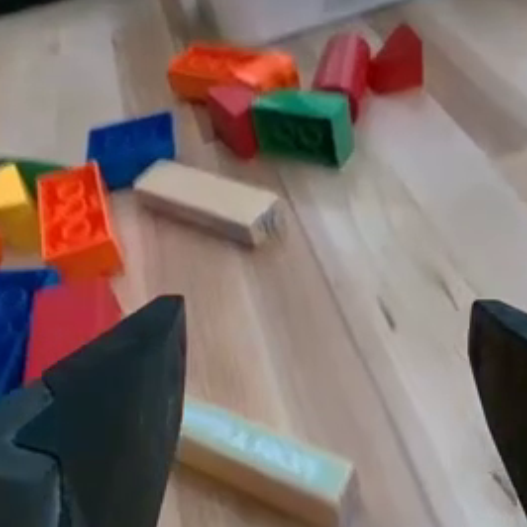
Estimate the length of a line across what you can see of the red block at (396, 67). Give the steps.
Real size ≈ 3.6 cm
Opposite edges: (396, 30), (396, 92)
Size in pixels = 92 - 30 = 62 px
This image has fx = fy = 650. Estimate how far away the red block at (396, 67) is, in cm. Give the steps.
Depth = focal length × real size / size in pixels = 650 × 3.6 / 62 = 37.7 cm
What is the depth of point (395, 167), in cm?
32.4
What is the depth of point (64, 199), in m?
0.317
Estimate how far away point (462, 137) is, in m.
0.333
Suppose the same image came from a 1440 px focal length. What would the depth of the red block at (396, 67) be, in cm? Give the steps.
Depth = focal length × real size / size in pixels = 1440 × 3.6 / 62 = 83.6 cm
